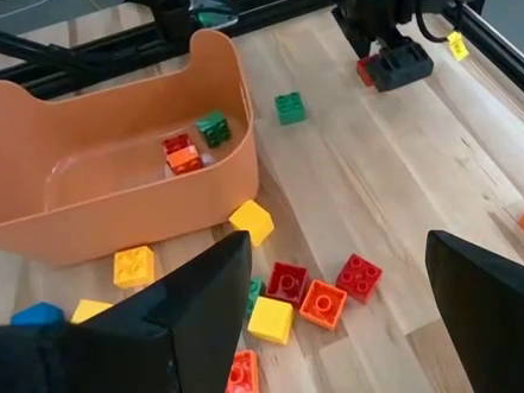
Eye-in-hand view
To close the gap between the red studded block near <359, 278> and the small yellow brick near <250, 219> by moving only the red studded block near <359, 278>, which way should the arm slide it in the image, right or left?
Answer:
left
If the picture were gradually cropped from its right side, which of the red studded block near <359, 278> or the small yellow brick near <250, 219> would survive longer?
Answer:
the small yellow brick
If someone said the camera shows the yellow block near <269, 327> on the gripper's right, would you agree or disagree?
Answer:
disagree
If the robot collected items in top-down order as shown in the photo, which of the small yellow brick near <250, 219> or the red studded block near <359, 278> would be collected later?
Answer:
the red studded block
